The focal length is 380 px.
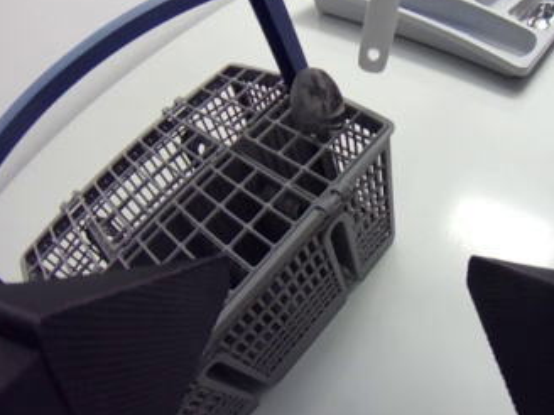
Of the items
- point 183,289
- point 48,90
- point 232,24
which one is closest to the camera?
point 183,289

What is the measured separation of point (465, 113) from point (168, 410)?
36.8cm

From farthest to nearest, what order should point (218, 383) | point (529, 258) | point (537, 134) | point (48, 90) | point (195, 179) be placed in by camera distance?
point (537, 134)
point (529, 258)
point (195, 179)
point (218, 383)
point (48, 90)

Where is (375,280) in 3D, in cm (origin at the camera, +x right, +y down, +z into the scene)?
(7.2, 5.6, 27.6)

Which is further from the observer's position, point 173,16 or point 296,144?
point 296,144

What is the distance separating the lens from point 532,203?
26.5 cm

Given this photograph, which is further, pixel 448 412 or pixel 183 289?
pixel 448 412

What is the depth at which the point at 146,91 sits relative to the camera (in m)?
0.53

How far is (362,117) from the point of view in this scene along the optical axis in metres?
0.21

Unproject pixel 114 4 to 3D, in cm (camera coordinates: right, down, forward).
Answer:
(-28.0, -31.4, 51.9)

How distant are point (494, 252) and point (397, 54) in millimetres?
280

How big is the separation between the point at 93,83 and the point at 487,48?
584 mm

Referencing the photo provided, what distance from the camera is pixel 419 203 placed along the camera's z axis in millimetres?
300

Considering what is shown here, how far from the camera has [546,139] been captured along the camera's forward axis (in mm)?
295

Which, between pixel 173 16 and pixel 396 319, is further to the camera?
pixel 396 319

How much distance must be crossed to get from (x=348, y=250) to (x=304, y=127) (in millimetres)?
82

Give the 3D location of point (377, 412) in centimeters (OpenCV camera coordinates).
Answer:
(5.9, 13.7, 22.0)

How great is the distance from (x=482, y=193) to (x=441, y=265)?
7.8 centimetres

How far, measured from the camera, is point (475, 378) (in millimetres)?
211

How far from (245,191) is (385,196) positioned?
0.315 ft

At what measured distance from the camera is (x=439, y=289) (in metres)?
0.25

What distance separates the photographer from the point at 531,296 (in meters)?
0.07

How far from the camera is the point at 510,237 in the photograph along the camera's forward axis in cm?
25.7
